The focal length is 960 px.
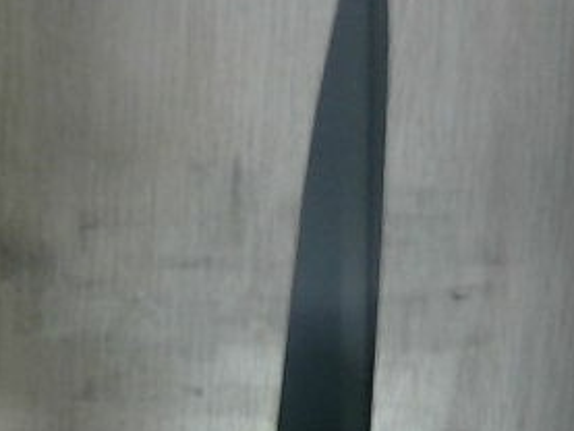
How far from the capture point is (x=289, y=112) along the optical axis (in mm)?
209

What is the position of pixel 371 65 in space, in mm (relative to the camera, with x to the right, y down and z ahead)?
(12, -21, 136)

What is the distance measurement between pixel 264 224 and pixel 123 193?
0.103 feet

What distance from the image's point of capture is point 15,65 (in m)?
0.205

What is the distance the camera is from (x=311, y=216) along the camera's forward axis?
135 mm

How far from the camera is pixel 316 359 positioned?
13.4cm

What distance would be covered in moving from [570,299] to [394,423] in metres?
0.048

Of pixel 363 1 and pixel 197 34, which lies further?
pixel 197 34

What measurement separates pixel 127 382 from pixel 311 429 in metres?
0.084

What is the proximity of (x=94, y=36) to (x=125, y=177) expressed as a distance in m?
0.030

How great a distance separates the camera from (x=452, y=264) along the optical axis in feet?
0.698

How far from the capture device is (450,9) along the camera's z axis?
8.34 inches

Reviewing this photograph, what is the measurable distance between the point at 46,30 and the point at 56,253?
47 millimetres

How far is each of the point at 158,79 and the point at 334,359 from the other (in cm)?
9.5

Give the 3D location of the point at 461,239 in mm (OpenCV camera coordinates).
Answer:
(38, 5, 213)

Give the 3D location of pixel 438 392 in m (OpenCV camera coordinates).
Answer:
(0.034, 0.040, 0.213)

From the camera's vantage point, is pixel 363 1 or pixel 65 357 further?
pixel 65 357

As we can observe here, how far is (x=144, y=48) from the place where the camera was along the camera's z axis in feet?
0.678

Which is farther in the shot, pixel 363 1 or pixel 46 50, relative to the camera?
pixel 46 50

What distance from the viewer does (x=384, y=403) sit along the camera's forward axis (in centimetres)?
21.2

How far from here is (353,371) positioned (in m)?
0.134
